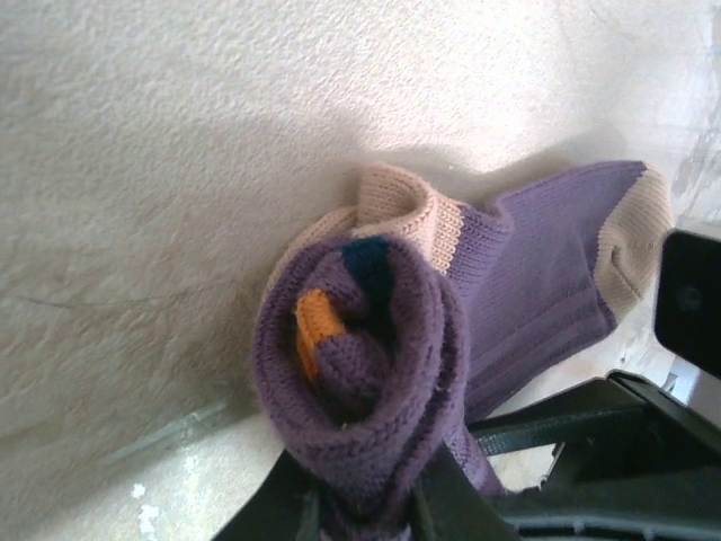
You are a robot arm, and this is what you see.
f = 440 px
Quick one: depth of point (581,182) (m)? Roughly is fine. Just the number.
0.15

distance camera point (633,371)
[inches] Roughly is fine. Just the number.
14

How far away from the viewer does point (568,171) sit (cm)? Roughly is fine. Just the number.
15

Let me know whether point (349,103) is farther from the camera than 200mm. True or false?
False

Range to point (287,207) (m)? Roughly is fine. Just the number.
0.09

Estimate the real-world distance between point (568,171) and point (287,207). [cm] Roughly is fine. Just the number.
10

